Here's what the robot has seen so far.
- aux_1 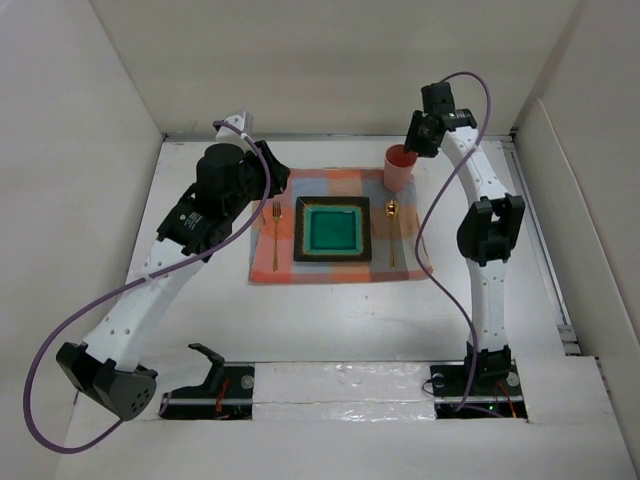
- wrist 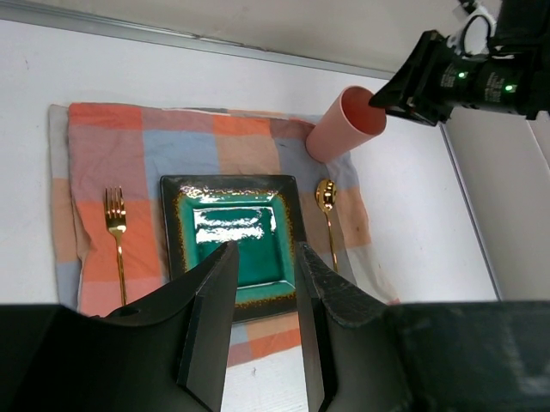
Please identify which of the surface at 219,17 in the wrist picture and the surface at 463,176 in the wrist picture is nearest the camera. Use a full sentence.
Measured from the camera, the closer of the surface at 219,17 in the wrist picture and the surface at 463,176 in the wrist picture is the surface at 219,17 in the wrist picture.
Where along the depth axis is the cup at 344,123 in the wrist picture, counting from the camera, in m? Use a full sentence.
The cup at 344,123 in the wrist picture has a depth from the camera of 0.493 meters.
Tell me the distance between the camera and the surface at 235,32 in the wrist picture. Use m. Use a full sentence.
Relative to the camera, the surface at 235,32 in the wrist picture sits at a depth of 0.593 meters.
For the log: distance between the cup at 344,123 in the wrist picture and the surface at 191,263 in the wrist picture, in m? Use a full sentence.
A string stretched from the cup at 344,123 in the wrist picture to the surface at 191,263 in the wrist picture would measure 0.294 meters.
